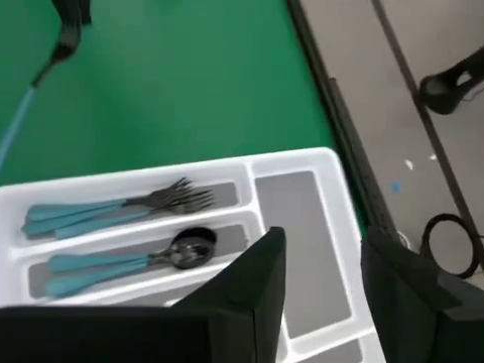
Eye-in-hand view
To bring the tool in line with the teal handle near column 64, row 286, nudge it left.
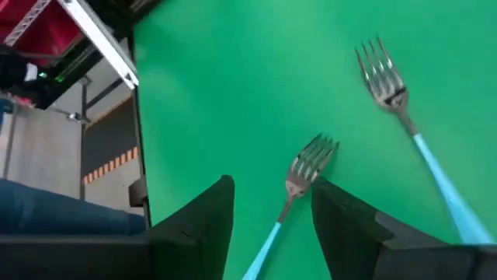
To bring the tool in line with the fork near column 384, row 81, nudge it right.
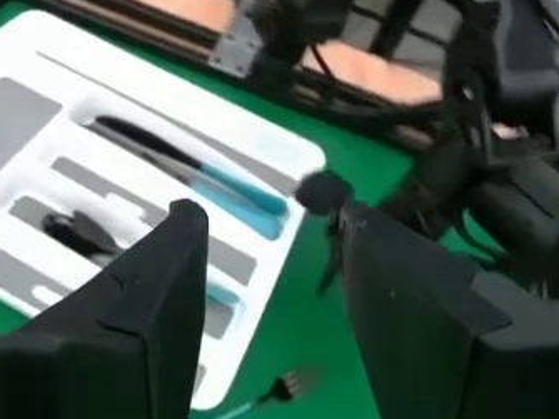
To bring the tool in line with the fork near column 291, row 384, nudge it right.
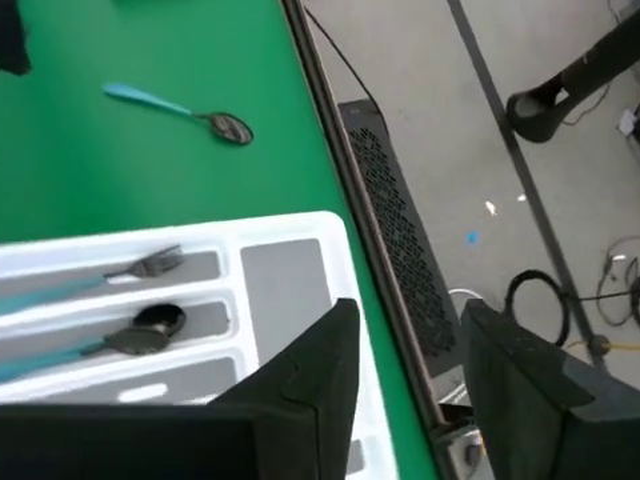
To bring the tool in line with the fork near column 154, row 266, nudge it left.
